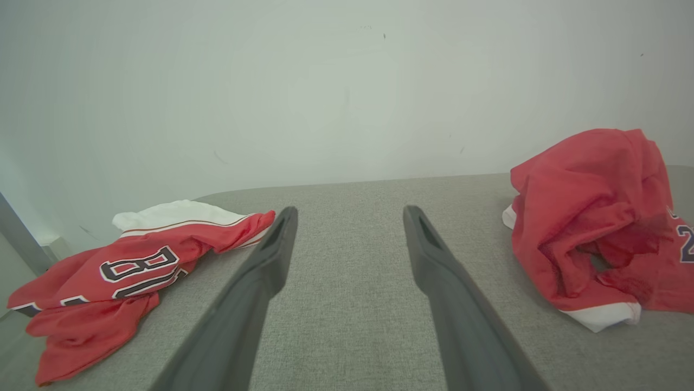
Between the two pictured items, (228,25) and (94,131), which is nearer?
(228,25)

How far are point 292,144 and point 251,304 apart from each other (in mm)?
589

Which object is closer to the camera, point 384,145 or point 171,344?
point 171,344

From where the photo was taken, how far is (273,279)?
0.084m

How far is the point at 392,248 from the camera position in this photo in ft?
0.975

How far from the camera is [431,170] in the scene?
0.651m

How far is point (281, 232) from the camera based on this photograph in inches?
3.65

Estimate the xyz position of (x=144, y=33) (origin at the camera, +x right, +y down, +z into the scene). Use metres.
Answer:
(-0.417, -0.360, 0.522)

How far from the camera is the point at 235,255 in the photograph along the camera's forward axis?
1.032ft

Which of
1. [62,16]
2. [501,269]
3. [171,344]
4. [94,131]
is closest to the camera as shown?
[171,344]

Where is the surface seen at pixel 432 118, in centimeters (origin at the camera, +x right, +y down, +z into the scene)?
(19.6, -20.3, 59.5)

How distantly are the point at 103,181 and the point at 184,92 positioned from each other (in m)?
0.349

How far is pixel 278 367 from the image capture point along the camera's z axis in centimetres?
20.2

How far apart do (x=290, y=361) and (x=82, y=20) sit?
30.70 inches

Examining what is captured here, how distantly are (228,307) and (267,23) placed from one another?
61.3 centimetres

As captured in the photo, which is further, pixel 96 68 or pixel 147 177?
pixel 147 177

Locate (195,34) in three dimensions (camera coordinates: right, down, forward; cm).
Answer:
(-30.8, -35.5, 52.4)

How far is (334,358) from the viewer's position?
20.4 centimetres

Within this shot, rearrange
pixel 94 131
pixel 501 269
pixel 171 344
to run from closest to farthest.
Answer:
pixel 171 344
pixel 501 269
pixel 94 131

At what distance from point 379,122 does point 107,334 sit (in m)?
0.566

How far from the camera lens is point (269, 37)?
52.8cm

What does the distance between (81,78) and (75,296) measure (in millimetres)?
608

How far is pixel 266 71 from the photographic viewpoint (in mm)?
556
